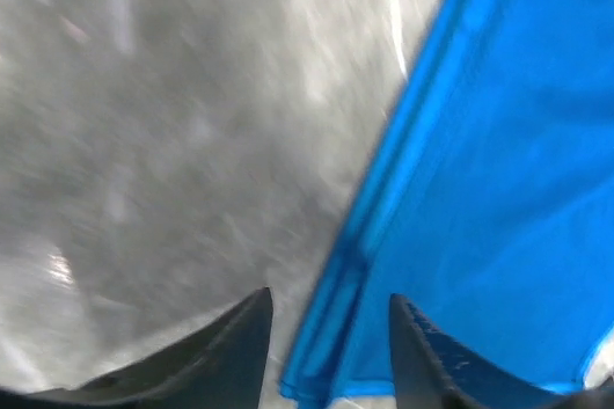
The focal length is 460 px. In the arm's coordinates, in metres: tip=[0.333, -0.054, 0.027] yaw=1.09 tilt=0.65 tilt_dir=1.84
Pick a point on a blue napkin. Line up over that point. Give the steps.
Blue napkin: at (548, 154)
Going straight down, the gripper lands at: (304, 276)
Error right in the image ≈ 0.116 m
Error up in the image ≈ 0.033 m
Image right, in the arm's axes = (cos(yaw), sin(yaw)) = (cos(1.09), sin(1.09)) = (0.462, 0.887)
Image up, in the arm's axes = (-sin(yaw), cos(yaw)) = (-0.887, 0.462)
Move = error right × image right + error up × image up = 0.116 × (0.462, 0.887) + 0.033 × (-0.887, 0.462) = (0.024, 0.118) m
New position = tip + move = (0.333, -0.054) + (0.024, 0.118) = (0.357, 0.064) m
Length of the move = √(0.024² + 0.118²) = 0.120 m
Lined up before the move (within 0.02 m)? 0.120 ≥ 0.02, so no
